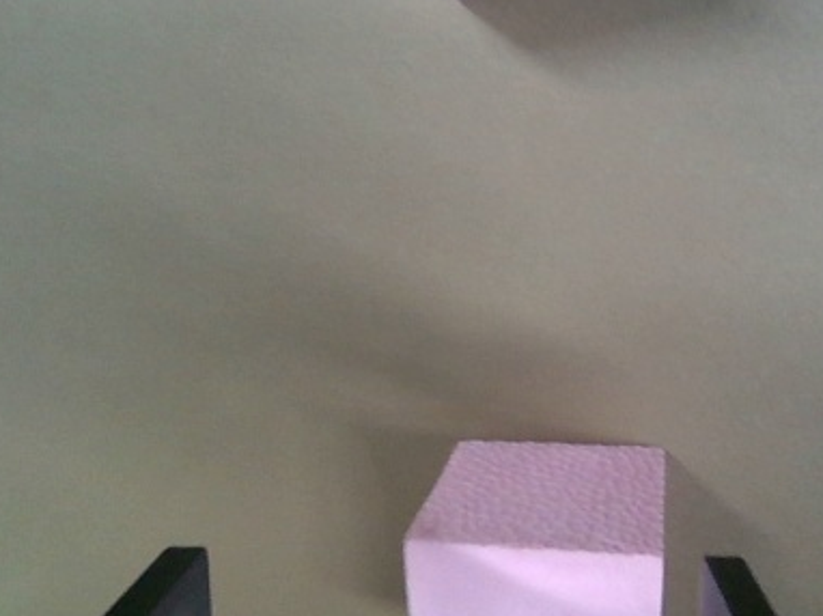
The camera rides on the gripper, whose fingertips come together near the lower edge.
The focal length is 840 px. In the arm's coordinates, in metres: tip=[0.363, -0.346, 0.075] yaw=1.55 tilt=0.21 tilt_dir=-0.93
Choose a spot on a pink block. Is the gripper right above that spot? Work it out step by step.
Pink block: at (537, 537)
Spot straight below the gripper: (489, 514)
Offset right in the picture ≈ 0.012 m
Offset up in the picture ≈ -0.003 m
Picture right, in the arm's axes = (cos(yaw), sin(yaw)) = (cos(1.55), sin(1.55)) = (0.021, 1.000)
Picture up, in the arm's axes = (-sin(yaw), cos(yaw)) = (-1.000, 0.021)
Move = offset right × picture right + offset up × picture up = 0.012 × (0.021, 1.000) + (-0.003) × (-1.000, 0.021) = (0.003, 0.012) m
Goal = tip + move = (0.363, -0.346) + (0.003, 0.012) = (0.366, -0.334) m
Distance to move = √(0.003² + 0.012²) = 0.012 m
Lined up (within 0.02 m)? 0.012 < 0.02, so yes
